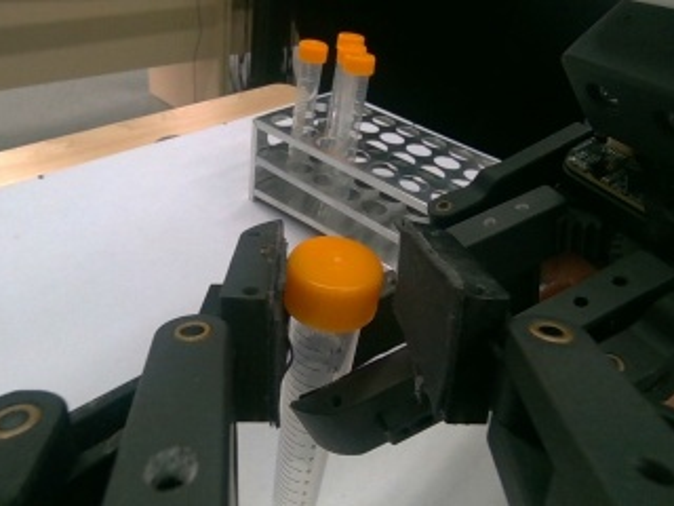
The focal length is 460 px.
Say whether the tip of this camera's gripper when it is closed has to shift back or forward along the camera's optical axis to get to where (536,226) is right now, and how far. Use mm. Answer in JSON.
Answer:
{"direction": "forward", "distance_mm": 30}

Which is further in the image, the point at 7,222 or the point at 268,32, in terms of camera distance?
the point at 268,32

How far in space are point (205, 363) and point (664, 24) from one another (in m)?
0.126

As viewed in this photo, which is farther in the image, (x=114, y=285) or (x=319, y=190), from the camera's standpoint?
(x=319, y=190)

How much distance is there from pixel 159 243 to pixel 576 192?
27.1 cm

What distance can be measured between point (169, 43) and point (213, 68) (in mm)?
204

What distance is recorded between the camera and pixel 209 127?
52.5 cm

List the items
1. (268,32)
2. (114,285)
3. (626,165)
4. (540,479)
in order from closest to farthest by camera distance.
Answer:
(540,479)
(626,165)
(114,285)
(268,32)

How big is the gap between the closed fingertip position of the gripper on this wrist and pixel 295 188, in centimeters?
26.0

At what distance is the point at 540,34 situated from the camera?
3.108 feet

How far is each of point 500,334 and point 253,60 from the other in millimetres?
1587

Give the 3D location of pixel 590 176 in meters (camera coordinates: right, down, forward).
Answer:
(0.072, -0.022, 0.138)

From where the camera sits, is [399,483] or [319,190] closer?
[399,483]

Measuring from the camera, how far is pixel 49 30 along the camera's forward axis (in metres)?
1.266

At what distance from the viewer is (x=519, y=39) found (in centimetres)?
97.9

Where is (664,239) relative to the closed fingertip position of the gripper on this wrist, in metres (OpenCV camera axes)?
(0.080, -0.005, 0.007)

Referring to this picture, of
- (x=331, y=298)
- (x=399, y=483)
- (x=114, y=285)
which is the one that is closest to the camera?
(x=331, y=298)

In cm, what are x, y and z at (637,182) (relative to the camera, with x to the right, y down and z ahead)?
(8.0, -1.9, 13.1)

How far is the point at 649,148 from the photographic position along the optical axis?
13.0cm

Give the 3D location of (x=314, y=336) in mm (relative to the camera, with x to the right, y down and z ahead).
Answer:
(-5, 18, 100)

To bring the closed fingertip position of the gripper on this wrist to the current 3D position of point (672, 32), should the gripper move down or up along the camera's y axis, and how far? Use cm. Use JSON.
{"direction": "up", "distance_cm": 5.2}

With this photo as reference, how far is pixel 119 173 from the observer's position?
0.385m

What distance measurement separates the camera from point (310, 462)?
0.459 feet

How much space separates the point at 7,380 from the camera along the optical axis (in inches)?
8.66

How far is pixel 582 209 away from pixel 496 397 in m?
0.087

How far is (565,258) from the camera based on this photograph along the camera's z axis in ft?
0.502

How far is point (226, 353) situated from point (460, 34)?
45.87 inches
